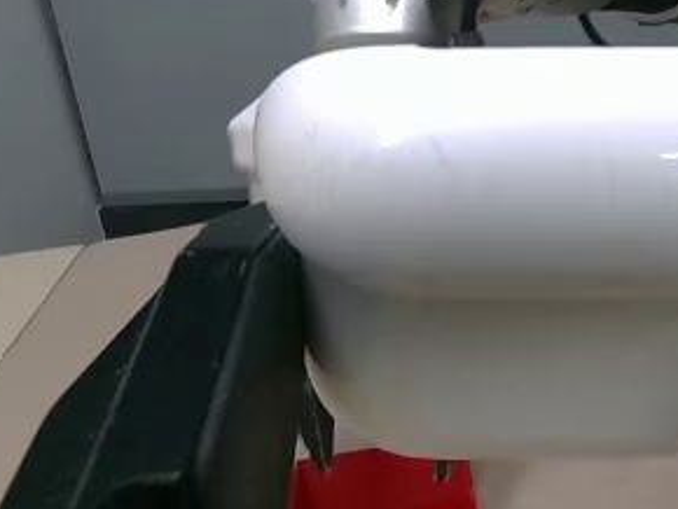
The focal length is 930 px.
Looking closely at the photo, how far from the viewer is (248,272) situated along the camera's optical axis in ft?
0.261

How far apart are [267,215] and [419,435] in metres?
0.027

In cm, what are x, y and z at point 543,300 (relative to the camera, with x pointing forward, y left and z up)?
(8.0, -1.8, -0.4)

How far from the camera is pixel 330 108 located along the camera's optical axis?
0.074 metres

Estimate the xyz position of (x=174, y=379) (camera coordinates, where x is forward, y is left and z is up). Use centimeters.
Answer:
(6.9, 1.2, -0.9)

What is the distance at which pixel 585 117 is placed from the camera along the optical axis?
0.232ft

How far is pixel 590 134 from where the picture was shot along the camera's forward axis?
0.070 meters

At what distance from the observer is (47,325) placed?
0.590 metres

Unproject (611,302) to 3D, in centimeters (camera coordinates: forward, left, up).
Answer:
(8.2, -2.5, -0.4)

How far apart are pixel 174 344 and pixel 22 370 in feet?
1.641

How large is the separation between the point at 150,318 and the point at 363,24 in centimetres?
25.2

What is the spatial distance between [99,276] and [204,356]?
59.4cm

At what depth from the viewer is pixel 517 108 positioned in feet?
0.235

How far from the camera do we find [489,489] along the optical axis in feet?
1.215

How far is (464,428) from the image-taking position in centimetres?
9.1

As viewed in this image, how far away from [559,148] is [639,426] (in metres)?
0.033

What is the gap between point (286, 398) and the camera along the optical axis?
3.39 inches
